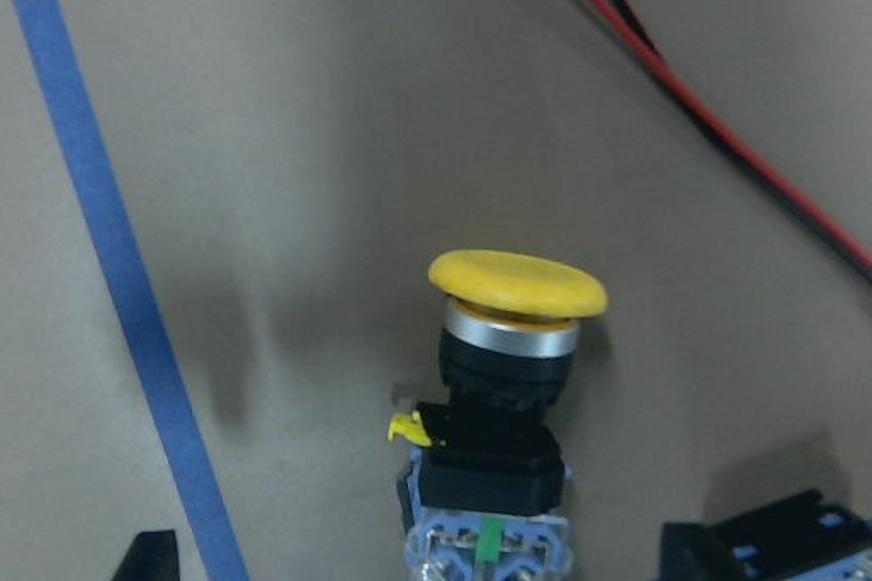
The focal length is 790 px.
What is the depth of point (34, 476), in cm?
19.8
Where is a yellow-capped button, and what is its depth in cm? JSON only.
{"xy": [503, 281], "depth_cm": 16.4}
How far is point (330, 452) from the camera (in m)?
0.199
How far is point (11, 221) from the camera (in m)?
0.189
